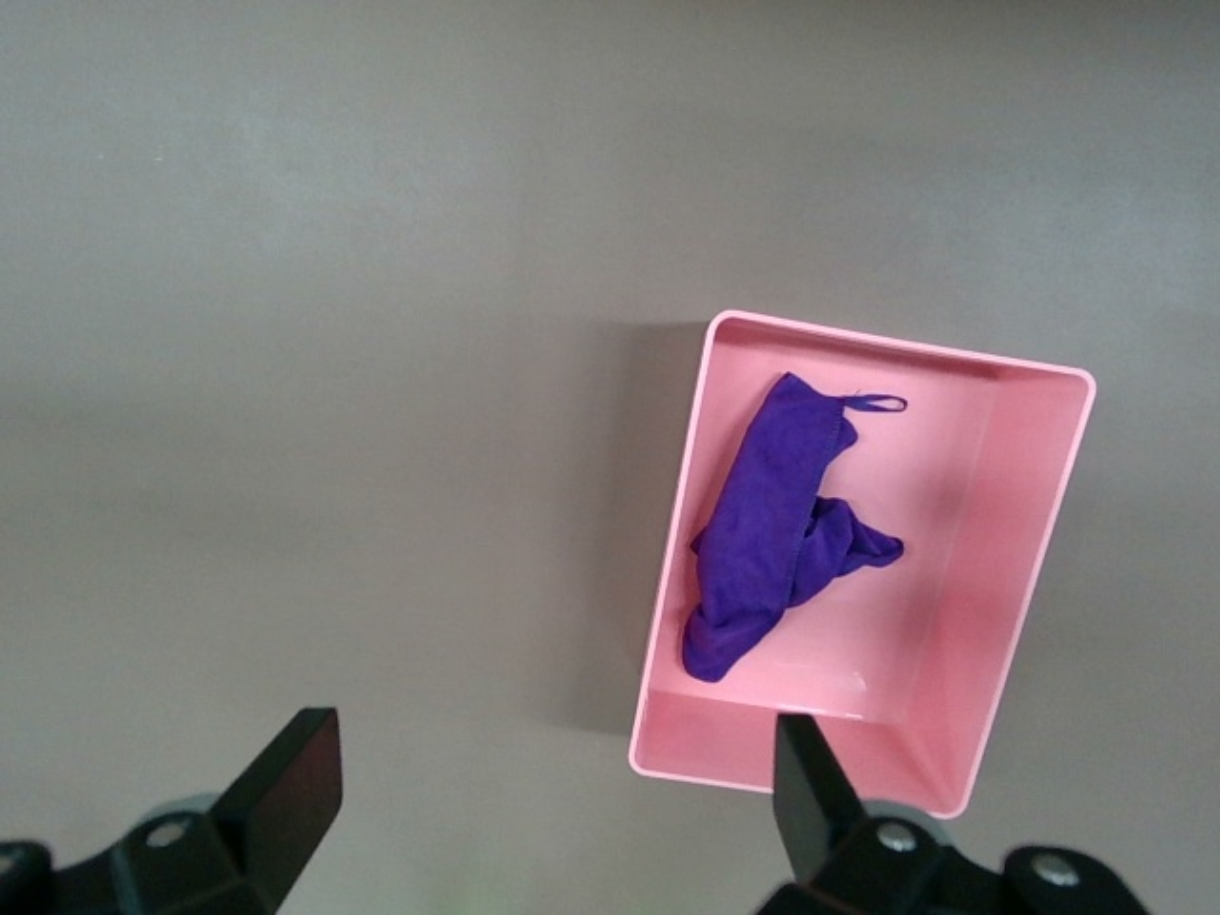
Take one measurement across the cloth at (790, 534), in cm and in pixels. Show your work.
Physical size ≈ 11.8 cm
Edge pixels: (717, 499), (858, 567)
Apparent size = √((858 - 717)² + (567 - 499)²) = 157 px
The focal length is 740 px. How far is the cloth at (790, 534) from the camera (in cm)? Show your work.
Depth = focal length × physical size / apparent size = 740 × 11.8 / 157 = 55.6 cm
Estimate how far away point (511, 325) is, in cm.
54.3
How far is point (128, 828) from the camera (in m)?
0.65
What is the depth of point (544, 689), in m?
0.61
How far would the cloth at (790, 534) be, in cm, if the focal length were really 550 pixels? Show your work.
Depth = focal length × physical size / apparent size = 550 × 11.8 / 157 = 41.3 cm
